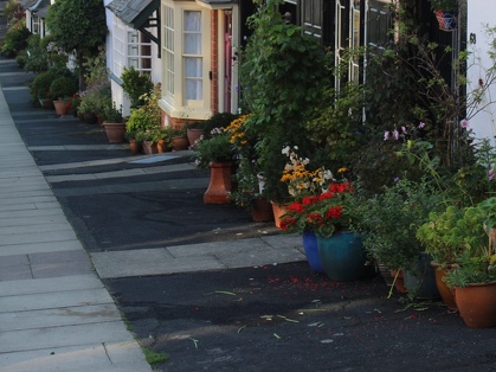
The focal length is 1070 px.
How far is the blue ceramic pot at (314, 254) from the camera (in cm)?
939.8
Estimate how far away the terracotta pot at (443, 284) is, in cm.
753.1
